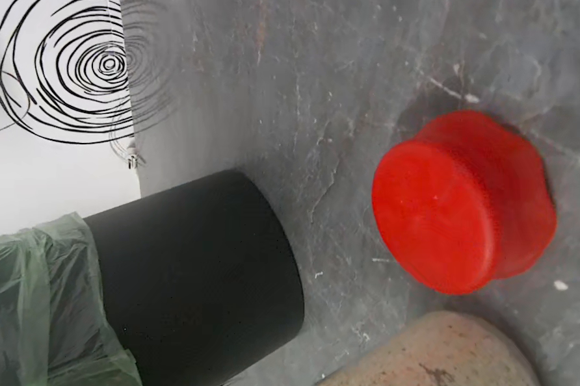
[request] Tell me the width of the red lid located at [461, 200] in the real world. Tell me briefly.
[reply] Roughly 7.1 cm.
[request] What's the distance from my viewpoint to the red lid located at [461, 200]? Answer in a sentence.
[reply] The red lid located at [461, 200] sits about 16.3 cm away.
